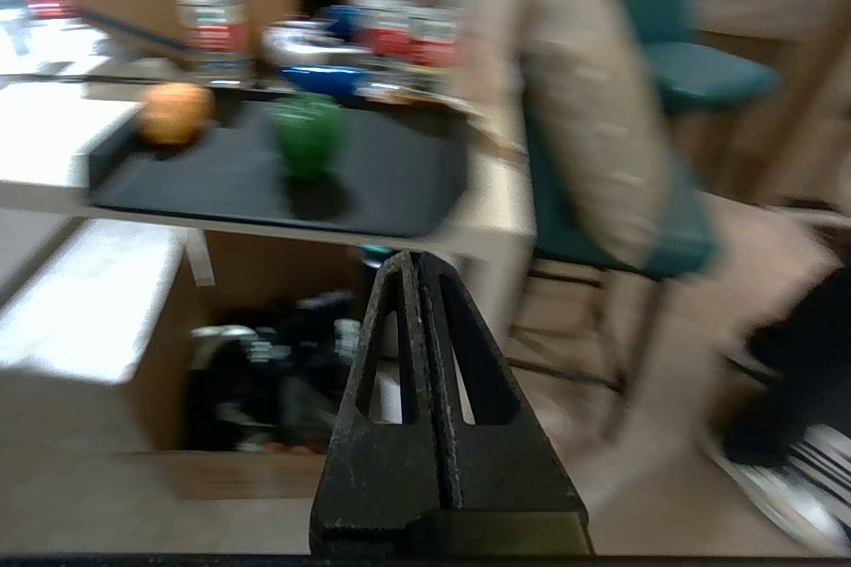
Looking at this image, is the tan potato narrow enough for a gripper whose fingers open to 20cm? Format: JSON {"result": true}
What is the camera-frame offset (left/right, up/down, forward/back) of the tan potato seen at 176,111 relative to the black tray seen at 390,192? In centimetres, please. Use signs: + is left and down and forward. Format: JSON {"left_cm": 24.8, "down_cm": -10.5, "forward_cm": 5.7}
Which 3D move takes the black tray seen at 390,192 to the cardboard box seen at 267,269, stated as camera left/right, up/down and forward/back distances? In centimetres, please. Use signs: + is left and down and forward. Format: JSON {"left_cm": 28.7, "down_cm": 6.0, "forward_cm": 75.7}
